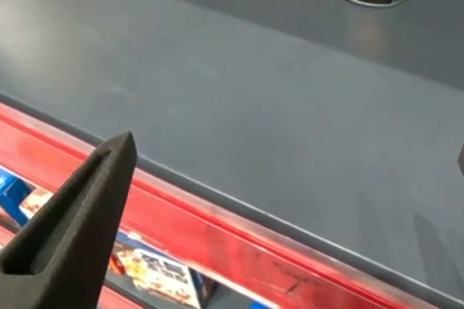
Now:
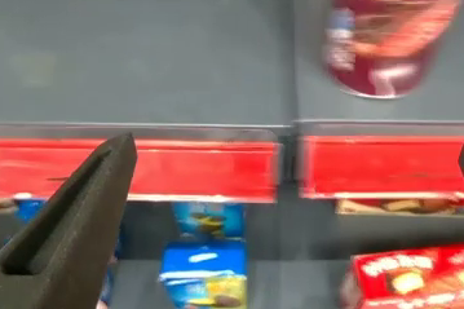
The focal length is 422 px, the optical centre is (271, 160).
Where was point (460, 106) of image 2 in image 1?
out of view
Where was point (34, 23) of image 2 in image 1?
[450, 129]
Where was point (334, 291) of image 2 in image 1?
out of view
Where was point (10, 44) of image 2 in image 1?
[430, 151]
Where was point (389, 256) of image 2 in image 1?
out of view
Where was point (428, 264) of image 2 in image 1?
out of view
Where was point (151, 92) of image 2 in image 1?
out of view
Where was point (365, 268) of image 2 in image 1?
out of view
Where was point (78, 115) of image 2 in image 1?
out of view
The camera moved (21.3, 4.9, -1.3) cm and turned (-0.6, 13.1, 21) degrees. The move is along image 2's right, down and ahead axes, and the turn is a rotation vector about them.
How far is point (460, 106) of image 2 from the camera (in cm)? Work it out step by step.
In image 1: out of view, so can't triangulate
Depth by eye ~ 24.5 cm
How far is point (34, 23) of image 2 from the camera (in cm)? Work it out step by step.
In image 1: (450, 129)
Lens distortion: small
Corrected for the turn = (450, 129) rotated by (0.6, -13.1, -21) degrees = (325, 85)
Parallax in x = 325 - 34 = 291 px
Pixels from centre = 325 - 271 = 54 px
Depth = (focal length * move right - pixels from centre * move ahead) / parallax = (422 * 21.3 - 54 * (-1.3)) / 291 = (8988.6 - (-70.2)) / 291 = 9058.8 / 291 = 31.1 cm
